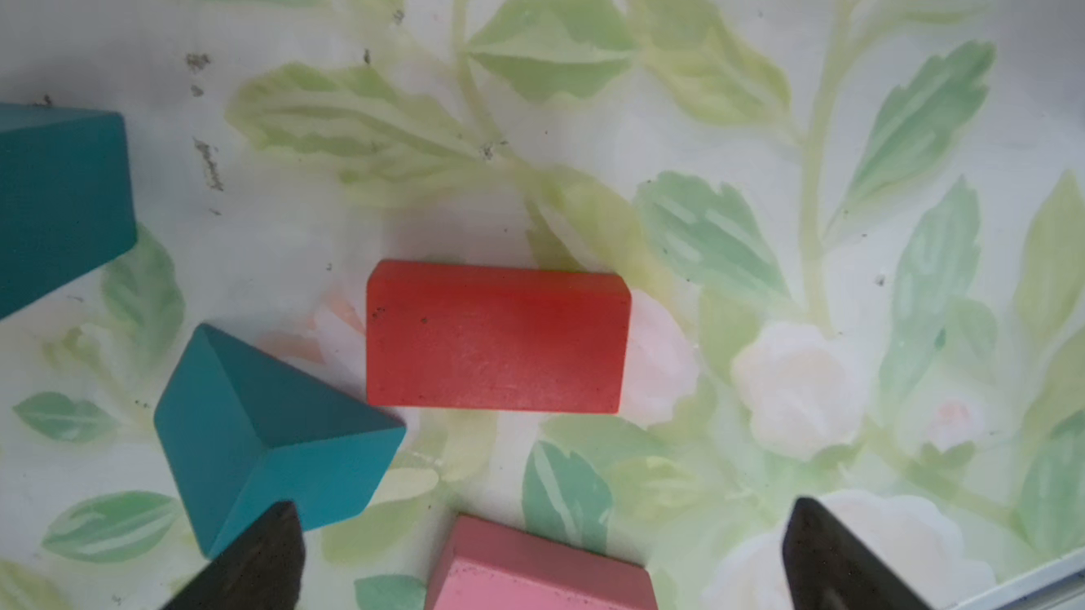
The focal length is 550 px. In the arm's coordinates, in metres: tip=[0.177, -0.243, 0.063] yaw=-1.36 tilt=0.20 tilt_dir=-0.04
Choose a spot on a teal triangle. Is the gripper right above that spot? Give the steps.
Teal triangle: at (273, 438)
Where the gripper would land: (542, 400)
Gap right in the picture ≈ -0.059 m
Gap up in the picture ≈ 0.001 m
Picture right, in the arm's axes = (cos(yaw), sin(yaw)) = (cos(-1.36), sin(-1.36)) = (0.209, -0.978)
Picture up, in the arm's axes = (-sin(yaw), cos(yaw)) = (0.978, 0.209)
Move = gap right × picture right + gap up × picture up = -0.059 × (0.209, -0.978) + 0.001 × (0.978, 0.209) = (-0.011, 0.058) m
New position = tip + move = (0.177, -0.243) + (-0.011, 0.058) = (0.166, -0.185) m
Distance to move = √((-0.011)² + 0.058²) = 0.059 m
Lined up (within 0.02 m)? 0.059 ≥ 0.02, so no
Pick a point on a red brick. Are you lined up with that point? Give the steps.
Red brick: at (496, 335)
Where the gripper would land: (542, 400)
Gap right in the picture ≈ -0.011 m
Gap up in the picture ≈ 0.018 m
Picture right, in the arm's axes = (cos(yaw), sin(yaw)) = (cos(-1.36), sin(-1.36)) = (0.209, -0.978)
Picture up, in the arm's axes = (-sin(yaw), cos(yaw)) = (0.978, 0.209)
Move = gap right × picture right + gap up × picture up = -0.011 × (0.209, -0.978) + 0.018 × (0.978, 0.209) = (0.015, 0.015) m
New position = tip + move = (0.177, -0.243) + (0.015, 0.015) = (0.192, -0.228) m
Distance to move = √(0.015² + 0.015²) = 0.021 m
Lined up (within 0.02 m)? 0.021 ≥ 0.02, so no
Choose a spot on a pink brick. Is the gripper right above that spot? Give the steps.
Pink brick: at (538, 603)
Where the gripper would land: (542, 400)
Gap right in the picture ≈ -0.002 m
Gap up in the picture ≈ -0.055 m
Picture right, in the arm's axes = (cos(yaw), sin(yaw)) = (cos(-1.36), sin(-1.36)) = (0.209, -0.978)
Picture up, in the arm's axes = (-sin(yaw), cos(yaw)) = (0.978, 0.209)
Move = gap right × picture right + gap up × picture up = -0.002 × (0.209, -0.978) + (-0.055) × (0.978, 0.209) = (-0.054, -0.010) m
New position = tip + move = (0.177, -0.243) + (-0.054, -0.010) = (0.123, -0.253) m
Distance to move = √((-0.054)² + (-0.010)²) = 0.055 m
Lined up (within 0.02 m)? 0.055 ≥ 0.02, so no
